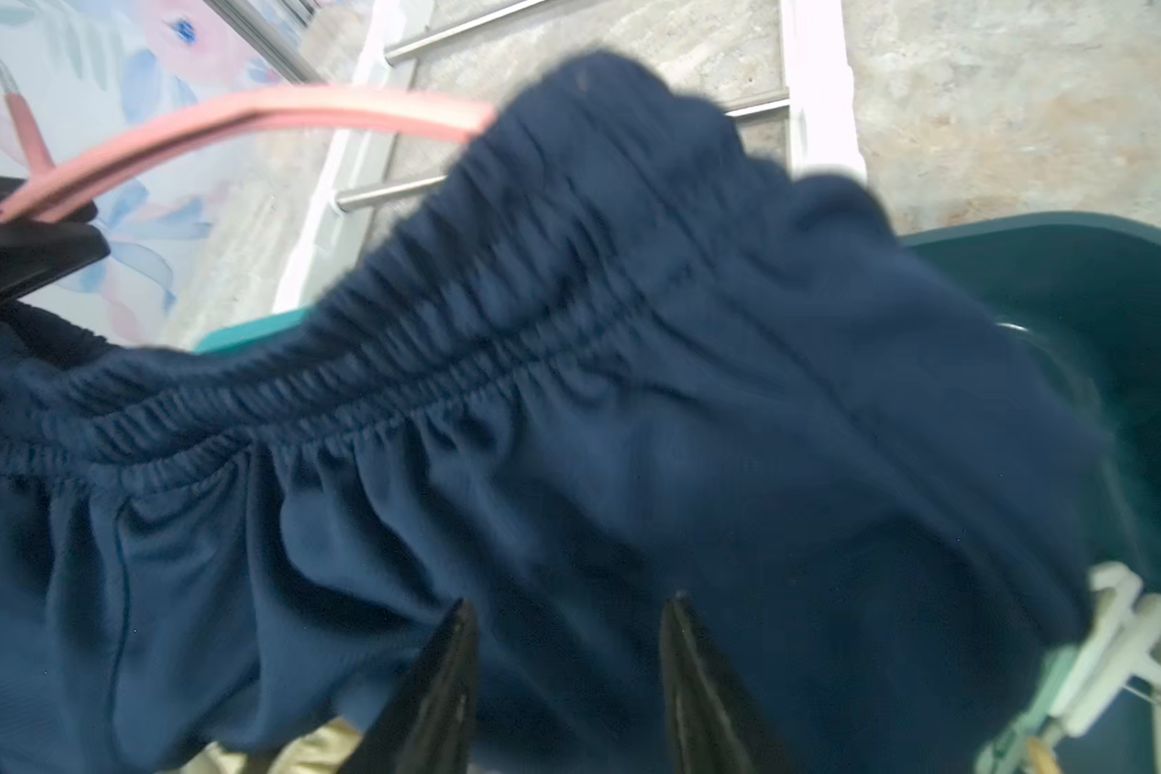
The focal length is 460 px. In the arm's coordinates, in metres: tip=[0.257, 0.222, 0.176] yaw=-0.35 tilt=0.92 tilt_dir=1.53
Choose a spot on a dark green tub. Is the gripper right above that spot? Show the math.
Dark green tub: pixel (1129, 319)
Where the gripper would land: (707, 589)
Offset right in the image ~ 0.180 m
Offset up in the image ~ 0.097 m
Image right, in the arm's axes = (cos(yaw), sin(yaw)) = (cos(-0.35), sin(-0.35)) = (0.939, -0.343)
Image up, in the arm's axes = (-sin(yaw), cos(yaw)) = (0.343, 0.939)
Move = offset right * image right + offset up * image up = 0.180 * (0.939, -0.343) + 0.097 * (0.343, 0.939) = (0.202, 0.029) m
New position = tip + move = (0.257, 0.222) + (0.202, 0.029) = (0.459, 0.251) m
Length of the move = sqrt(0.202**2 + 0.029**2) = 0.204 m
Lined up (within 0.02 m)? 0.204 >= 0.02, so no
